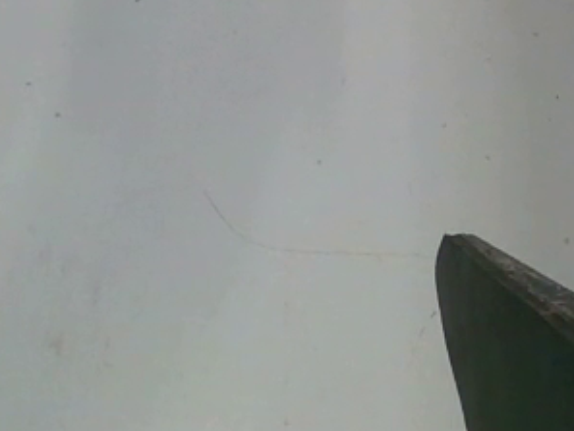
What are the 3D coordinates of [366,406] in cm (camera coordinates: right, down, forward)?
(3.4, 8.5, 38.7)

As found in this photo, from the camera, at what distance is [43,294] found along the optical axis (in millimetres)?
392

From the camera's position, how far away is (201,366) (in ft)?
1.265

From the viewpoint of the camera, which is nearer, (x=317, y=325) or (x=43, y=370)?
(x=43, y=370)

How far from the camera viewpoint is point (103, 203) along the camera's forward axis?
41.8 centimetres

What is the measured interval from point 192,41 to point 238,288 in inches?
6.06

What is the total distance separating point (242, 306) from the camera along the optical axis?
15.80 inches

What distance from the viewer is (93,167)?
0.427 m

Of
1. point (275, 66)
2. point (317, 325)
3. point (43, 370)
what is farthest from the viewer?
point (275, 66)

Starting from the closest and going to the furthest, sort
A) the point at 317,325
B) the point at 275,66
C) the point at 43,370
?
the point at 43,370, the point at 317,325, the point at 275,66

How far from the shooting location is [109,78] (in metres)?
0.454

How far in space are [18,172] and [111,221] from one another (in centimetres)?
5.6

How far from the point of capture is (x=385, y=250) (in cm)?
42.5

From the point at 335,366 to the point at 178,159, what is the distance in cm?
13.3

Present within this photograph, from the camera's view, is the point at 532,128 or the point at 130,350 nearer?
the point at 130,350

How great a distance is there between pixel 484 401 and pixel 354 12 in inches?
15.57

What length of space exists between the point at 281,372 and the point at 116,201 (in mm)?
118

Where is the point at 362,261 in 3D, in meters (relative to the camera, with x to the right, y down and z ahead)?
(0.036, 0.022, 0.420)

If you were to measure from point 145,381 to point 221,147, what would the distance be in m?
0.130

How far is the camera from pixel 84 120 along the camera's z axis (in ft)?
1.441

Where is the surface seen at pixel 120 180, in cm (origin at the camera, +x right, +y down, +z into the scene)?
(-8.7, -1.8, 42.4)

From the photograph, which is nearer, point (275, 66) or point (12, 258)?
point (12, 258)

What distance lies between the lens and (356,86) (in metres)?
0.470
